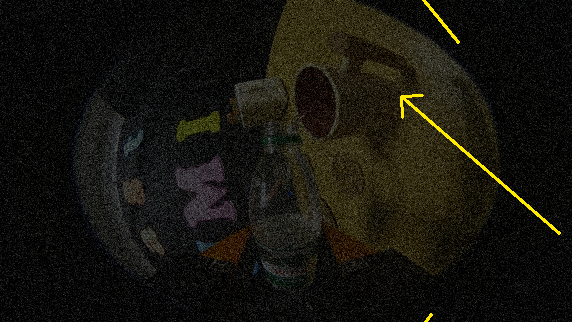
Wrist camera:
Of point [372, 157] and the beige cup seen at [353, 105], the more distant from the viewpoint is point [372, 157].
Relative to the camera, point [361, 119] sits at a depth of 11 centimetres.
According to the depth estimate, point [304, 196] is 10 centimetres from the camera.
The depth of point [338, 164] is 29 centimetres.
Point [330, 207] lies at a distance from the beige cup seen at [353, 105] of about 35 centimetres.
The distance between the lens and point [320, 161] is 36 centimetres.
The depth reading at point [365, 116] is 11 centimetres.
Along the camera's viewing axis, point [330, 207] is 39 centimetres out.
